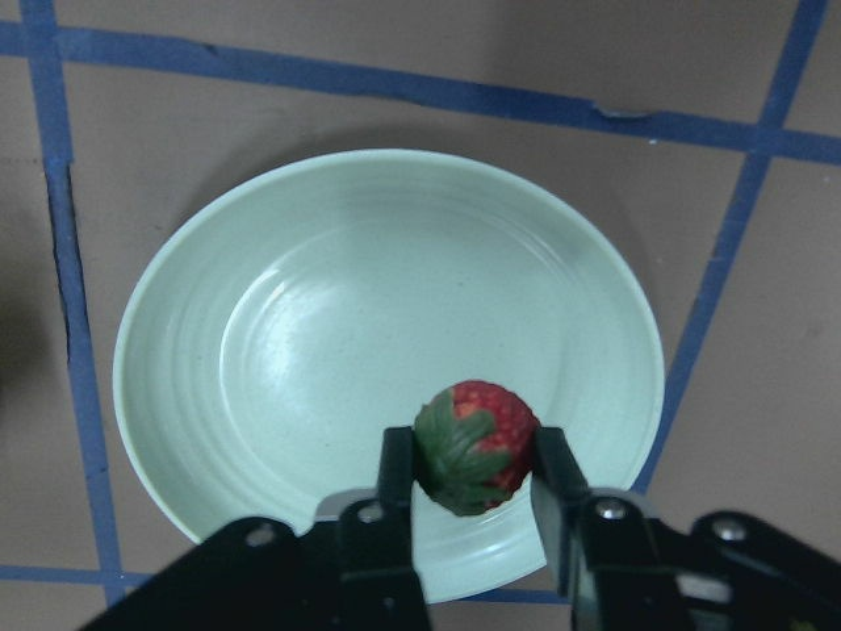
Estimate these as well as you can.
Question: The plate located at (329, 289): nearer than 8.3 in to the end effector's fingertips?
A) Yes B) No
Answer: A)

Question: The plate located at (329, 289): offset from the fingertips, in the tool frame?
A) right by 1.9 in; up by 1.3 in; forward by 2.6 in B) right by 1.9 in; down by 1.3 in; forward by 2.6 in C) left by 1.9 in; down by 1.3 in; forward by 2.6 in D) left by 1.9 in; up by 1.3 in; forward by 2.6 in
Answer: D)

